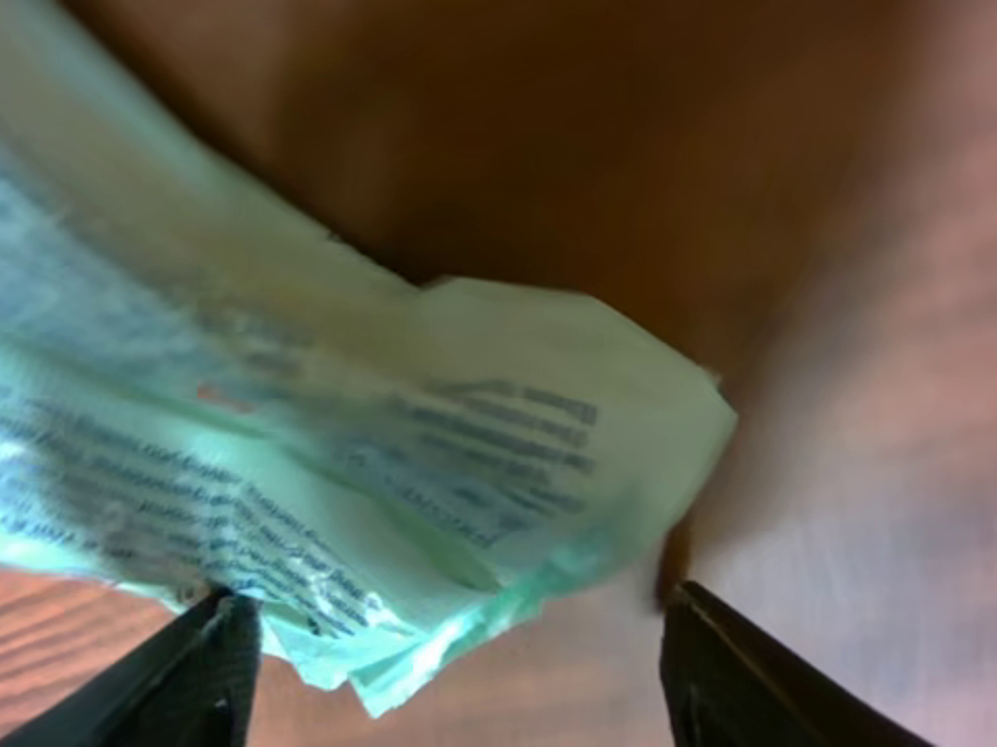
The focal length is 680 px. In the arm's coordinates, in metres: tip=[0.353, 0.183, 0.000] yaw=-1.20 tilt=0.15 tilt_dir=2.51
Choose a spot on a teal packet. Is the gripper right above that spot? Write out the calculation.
Teal packet: at (156, 403)
Going straight down, the gripper lands at: (455, 617)
Offset right in the image: about -0.040 m
Offset up in the image: about 0.030 m
Image right, in the arm's axes = (cos(yaw), sin(yaw)) = (cos(-1.20), sin(-1.20)) = (0.362, -0.932)
Image up, in the arm's axes = (-sin(yaw), cos(yaw)) = (0.932, 0.362)
Move = offset right * image right + offset up * image up = -0.040 * (0.362, -0.932) + 0.030 * (0.932, 0.362) = (0.013, 0.048) m
Target = tip + move = (0.353, 0.183) + (0.013, 0.048) = (0.366, 0.231) m
Length of the move = sqrt(0.013^2 + 0.048^2) = 0.050 m
Lined up (within 0.02 m)? 0.050 >= 0.02, so no
